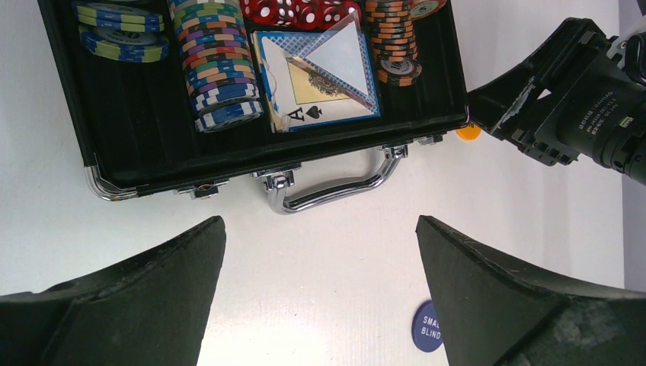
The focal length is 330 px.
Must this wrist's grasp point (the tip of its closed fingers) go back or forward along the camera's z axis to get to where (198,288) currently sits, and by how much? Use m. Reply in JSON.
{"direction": "back", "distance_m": 0.033}

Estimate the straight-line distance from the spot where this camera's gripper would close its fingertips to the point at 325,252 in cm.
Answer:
11.6

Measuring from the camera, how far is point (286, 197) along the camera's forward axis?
0.244m

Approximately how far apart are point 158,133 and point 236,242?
0.085 metres

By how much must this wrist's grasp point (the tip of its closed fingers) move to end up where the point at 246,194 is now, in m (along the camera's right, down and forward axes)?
(-0.053, -0.011, 0.079)

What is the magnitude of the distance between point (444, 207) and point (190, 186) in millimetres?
252

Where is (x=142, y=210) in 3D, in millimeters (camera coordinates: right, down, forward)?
(-108, 16, 194)

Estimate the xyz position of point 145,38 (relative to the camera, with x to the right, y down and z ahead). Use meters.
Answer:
(-0.093, -0.075, 0.168)

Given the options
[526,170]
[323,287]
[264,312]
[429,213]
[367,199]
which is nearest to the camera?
[264,312]

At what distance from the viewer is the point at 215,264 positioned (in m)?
0.135

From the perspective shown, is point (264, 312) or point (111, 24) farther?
point (264, 312)

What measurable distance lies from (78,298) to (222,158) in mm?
130

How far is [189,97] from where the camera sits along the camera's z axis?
18.9 centimetres

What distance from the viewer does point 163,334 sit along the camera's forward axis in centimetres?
9.1

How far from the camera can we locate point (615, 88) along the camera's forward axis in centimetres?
23.1

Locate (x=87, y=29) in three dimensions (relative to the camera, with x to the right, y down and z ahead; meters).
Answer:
(-0.116, -0.076, 0.158)

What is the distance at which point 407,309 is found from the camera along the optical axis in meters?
0.304

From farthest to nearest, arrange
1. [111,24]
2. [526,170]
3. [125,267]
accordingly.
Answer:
[526,170], [111,24], [125,267]

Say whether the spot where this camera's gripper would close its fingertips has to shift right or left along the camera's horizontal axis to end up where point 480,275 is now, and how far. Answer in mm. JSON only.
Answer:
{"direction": "right", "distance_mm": 44}

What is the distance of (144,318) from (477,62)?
1.326ft

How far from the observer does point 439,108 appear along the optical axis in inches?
11.98

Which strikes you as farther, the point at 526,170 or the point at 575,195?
the point at 575,195

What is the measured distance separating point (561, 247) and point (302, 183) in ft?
1.399

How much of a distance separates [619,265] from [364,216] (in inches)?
22.92

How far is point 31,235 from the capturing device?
0.167 meters

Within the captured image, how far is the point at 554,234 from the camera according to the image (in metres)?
0.454
